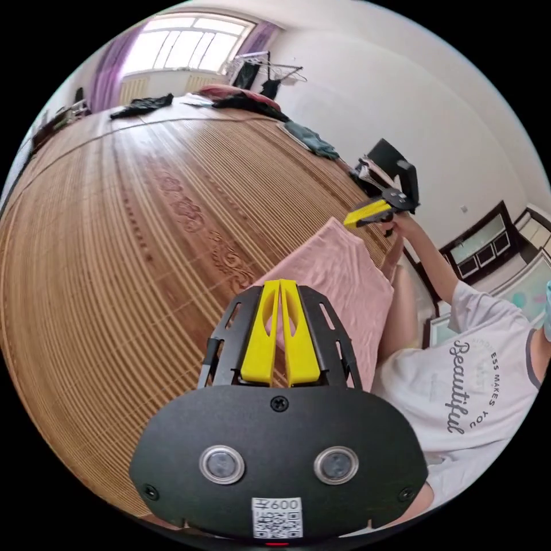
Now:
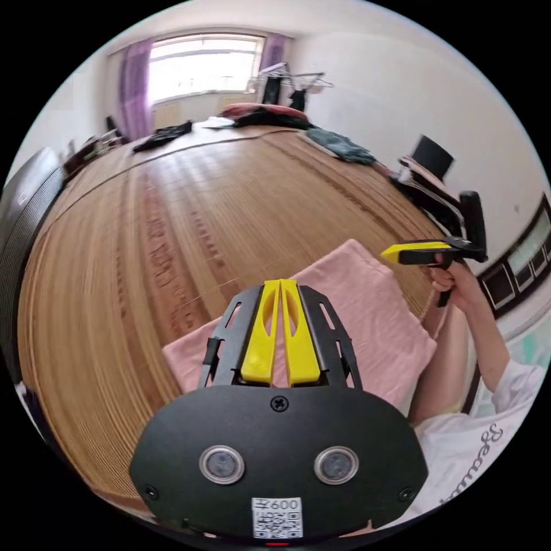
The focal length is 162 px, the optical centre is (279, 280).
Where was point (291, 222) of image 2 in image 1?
[285, 199]
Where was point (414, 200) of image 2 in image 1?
[368, 193]
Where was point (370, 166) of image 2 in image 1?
[334, 162]
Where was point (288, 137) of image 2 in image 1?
[269, 125]
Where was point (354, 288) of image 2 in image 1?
[333, 248]
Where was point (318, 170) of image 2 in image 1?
[296, 159]
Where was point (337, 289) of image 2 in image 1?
[323, 247]
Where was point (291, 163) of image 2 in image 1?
[273, 149]
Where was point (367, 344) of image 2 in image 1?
[346, 283]
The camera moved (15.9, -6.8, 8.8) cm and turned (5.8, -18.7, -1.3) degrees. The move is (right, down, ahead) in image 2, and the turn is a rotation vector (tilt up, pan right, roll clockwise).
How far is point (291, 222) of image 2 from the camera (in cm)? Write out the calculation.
Same point in image 1: (285, 199)
Lens distortion: too large to triangulate
Depth ≈ 41.6 cm
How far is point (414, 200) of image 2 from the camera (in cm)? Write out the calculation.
Same point in image 1: (368, 193)
Lens distortion: too large to triangulate
Depth ≈ 65.5 cm
